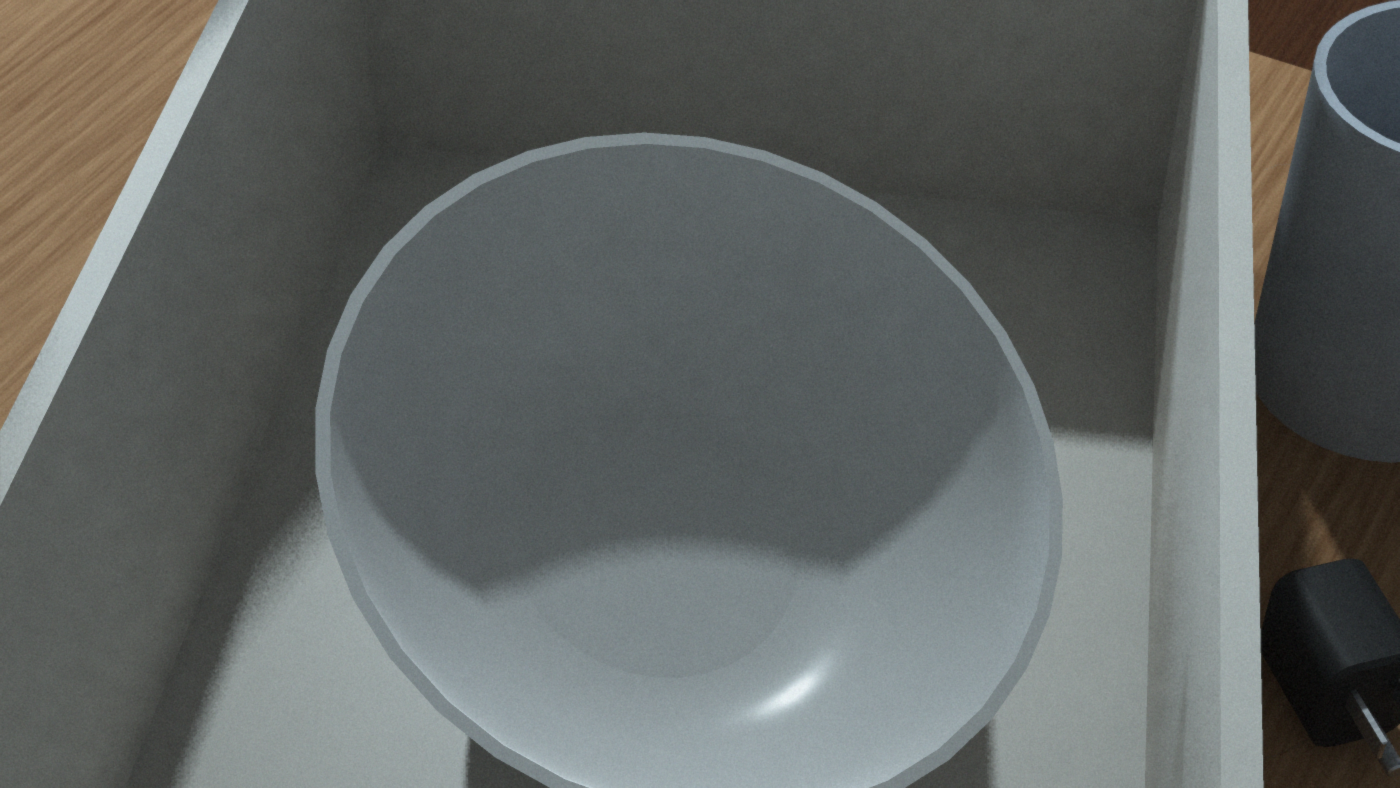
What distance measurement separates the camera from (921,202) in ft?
2.351

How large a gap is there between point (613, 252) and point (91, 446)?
125 mm

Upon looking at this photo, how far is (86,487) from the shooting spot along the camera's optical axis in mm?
518

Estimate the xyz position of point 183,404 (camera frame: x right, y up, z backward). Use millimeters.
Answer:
(-128, -3, -577)

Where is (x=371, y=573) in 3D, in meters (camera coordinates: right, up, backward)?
(-0.066, -0.036, -0.469)

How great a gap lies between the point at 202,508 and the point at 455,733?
9.1 cm

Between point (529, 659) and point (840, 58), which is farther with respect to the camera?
point (840, 58)

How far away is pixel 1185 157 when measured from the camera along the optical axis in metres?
0.638

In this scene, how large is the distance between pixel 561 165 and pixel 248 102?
12.6cm

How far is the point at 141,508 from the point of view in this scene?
21.86 inches

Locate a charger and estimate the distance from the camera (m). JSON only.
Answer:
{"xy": [1337, 655], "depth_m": 0.555}

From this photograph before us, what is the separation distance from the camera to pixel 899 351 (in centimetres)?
53.5

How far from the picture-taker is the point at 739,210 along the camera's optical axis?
20.99 inches

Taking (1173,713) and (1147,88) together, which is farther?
(1147,88)

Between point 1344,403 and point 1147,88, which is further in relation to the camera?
point 1147,88

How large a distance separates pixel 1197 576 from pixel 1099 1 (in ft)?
0.721

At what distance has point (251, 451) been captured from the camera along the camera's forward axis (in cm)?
63.8

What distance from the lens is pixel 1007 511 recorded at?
51.2 centimetres
